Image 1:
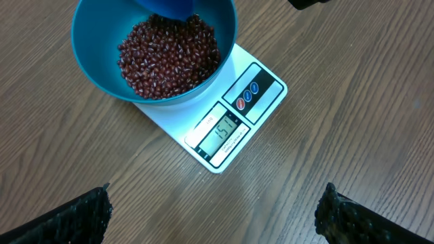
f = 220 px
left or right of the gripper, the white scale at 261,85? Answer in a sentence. To grasp the white scale at 261,85, the jaws have to slide right.
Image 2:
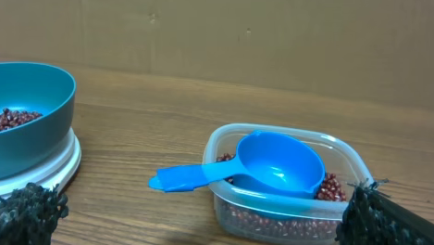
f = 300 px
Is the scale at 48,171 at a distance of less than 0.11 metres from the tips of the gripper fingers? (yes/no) No
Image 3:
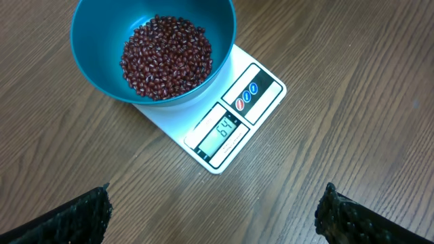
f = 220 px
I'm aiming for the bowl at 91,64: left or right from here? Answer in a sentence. Relative to my fingers, the bowl at 91,64 is on my left.
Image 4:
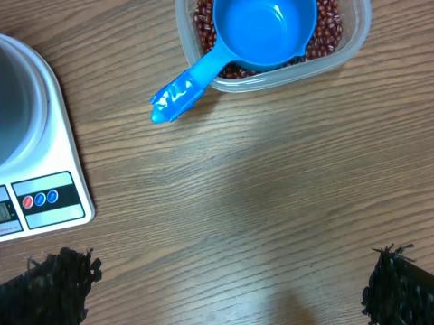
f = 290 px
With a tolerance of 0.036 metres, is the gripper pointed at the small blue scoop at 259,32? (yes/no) No
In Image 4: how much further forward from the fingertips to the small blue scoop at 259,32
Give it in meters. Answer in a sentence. The remaining forward travel before the fingers are even with the small blue scoop at 259,32 is 0.221 metres.
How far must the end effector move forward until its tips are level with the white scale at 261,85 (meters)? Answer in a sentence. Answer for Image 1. Along where the gripper points, the separation between its tips and the white scale at 261,85 is 0.214 metres.
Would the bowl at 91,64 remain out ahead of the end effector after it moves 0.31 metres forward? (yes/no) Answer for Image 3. No
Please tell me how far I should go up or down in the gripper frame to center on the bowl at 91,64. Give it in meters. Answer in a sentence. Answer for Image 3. In tool coordinates, the vertical delta from the gripper's pointing axis to the bowl at 91,64 is 0.025 metres up.
